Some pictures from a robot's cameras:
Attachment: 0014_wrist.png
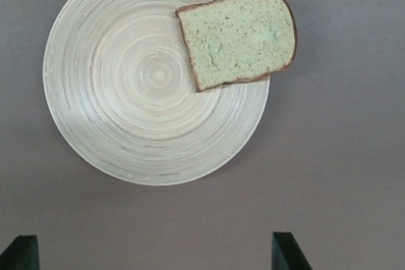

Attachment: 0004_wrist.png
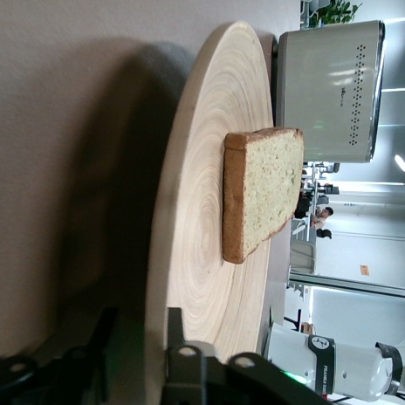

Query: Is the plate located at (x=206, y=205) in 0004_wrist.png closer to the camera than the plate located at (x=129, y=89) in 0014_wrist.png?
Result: yes
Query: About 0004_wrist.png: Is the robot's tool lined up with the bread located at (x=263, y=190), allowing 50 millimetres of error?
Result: no
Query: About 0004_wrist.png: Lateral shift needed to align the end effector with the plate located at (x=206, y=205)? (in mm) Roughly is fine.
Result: right 39
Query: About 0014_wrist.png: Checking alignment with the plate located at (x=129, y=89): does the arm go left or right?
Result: left
